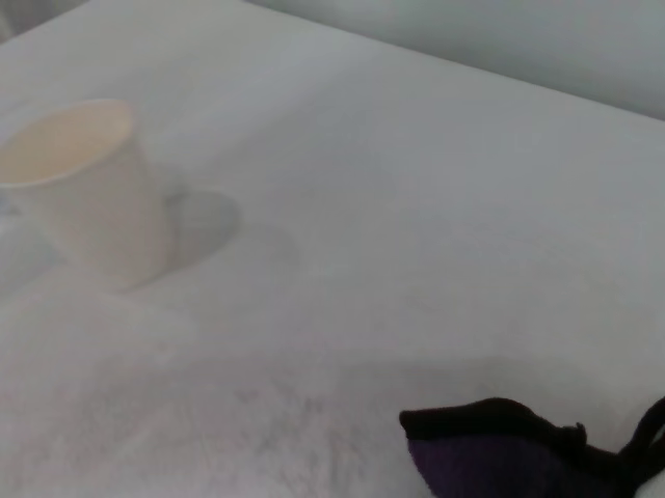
Prompt: the depth at pixel 205,302?
A. 7.6 centimeters
B. 3.7 centimeters
C. 33.4 centimeters
D. 16.0 centimeters
Response: C.

Prompt: Let me know the depth of the table at 415,206.
A. 58.5 centimeters
B. 35.2 centimeters
Response: B.

Prompt: Identify the one closer to the camera: pixel 326,62 or pixel 253,243.
A. pixel 326,62
B. pixel 253,243
Response: B.

Prompt: Identify whichever of pixel 198,431 and pixel 582,142 lies farther from the camera.
A. pixel 198,431
B. pixel 582,142
Response: B.

Prompt: What's the camera's distance to pixel 565,286?
A. 16.8 centimeters
B. 29.8 centimeters
C. 52.8 centimeters
Response: B.

Prompt: how far away is pixel 97,454 from the table at 415,206
A. 10.1 centimeters
B. 40.4 centimeters
C. 20.2 centimeters
Response: C.

